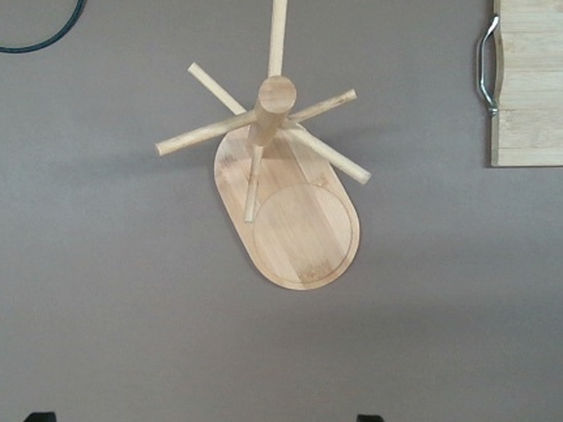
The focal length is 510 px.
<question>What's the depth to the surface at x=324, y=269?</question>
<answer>The camera is 61.8 centimeters from the surface at x=324, y=269.</answer>
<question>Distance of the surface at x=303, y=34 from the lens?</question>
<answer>Around 62.5 centimeters.</answer>
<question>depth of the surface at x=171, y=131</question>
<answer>The surface at x=171, y=131 sits about 60.8 centimeters away.</answer>
